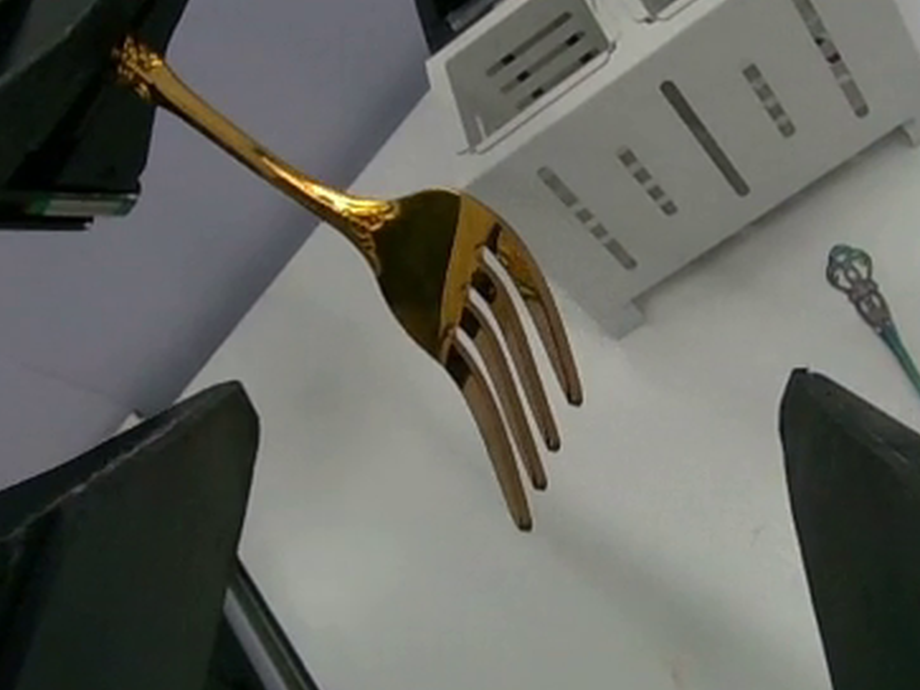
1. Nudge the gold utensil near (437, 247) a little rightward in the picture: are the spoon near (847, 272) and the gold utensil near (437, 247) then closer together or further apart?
Closer together.
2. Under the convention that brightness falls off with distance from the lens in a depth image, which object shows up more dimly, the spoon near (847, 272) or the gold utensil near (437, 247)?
The spoon.
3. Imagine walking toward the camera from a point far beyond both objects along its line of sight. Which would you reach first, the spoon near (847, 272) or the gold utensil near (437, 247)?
The spoon.
